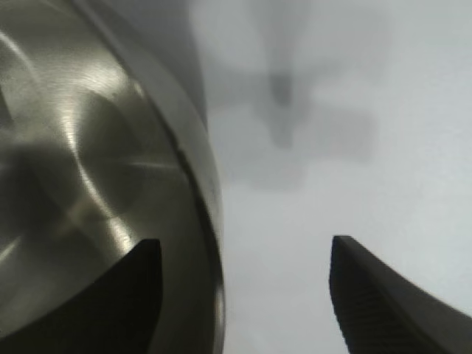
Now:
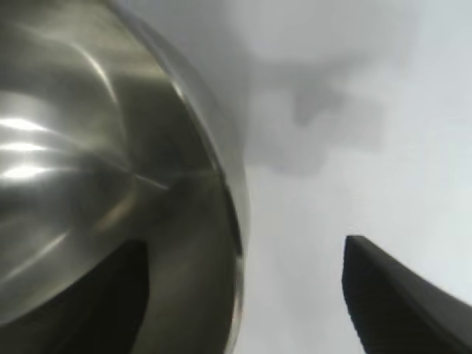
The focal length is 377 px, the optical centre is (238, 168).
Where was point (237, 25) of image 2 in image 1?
out of view
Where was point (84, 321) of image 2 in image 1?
on the gripper
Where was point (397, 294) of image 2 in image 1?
on the gripper
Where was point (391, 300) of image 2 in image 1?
on the gripper
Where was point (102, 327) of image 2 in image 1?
on the gripper
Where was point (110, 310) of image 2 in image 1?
on the gripper
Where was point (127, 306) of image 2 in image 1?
on the gripper
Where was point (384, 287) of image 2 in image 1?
on the gripper
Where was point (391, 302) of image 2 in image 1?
on the gripper
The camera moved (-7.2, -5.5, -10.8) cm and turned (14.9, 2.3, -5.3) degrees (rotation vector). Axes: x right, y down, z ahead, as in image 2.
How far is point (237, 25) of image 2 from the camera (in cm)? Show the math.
In image 1: out of view, so can't triangulate
Estimated depth ~ 26.6 cm
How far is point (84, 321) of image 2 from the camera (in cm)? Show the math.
In image 1: it moves with the camera, so can't triangulate
Estimated depth ~ 7.7 cm
